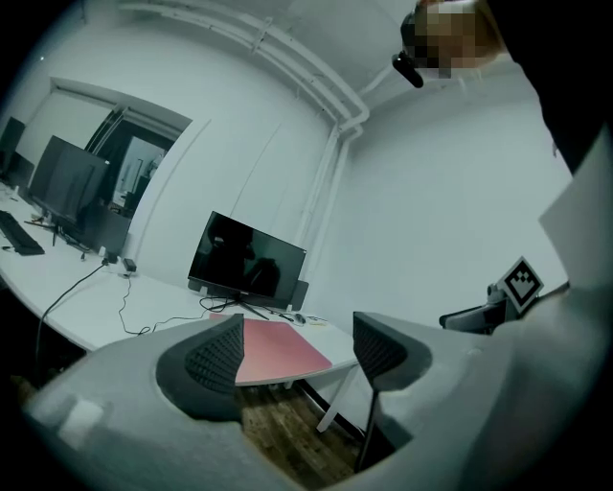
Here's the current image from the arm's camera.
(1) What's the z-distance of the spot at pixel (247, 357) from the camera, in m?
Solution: Roughly 0.39 metres.
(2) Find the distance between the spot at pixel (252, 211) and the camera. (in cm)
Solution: Roughly 100 centimetres.
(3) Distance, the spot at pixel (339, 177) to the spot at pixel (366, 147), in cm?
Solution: Around 74 centimetres.
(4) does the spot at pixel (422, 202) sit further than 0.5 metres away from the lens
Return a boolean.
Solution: true
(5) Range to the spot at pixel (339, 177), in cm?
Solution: The spot at pixel (339, 177) sits about 144 centimetres away.
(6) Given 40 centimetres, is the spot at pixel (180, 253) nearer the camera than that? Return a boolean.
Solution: false
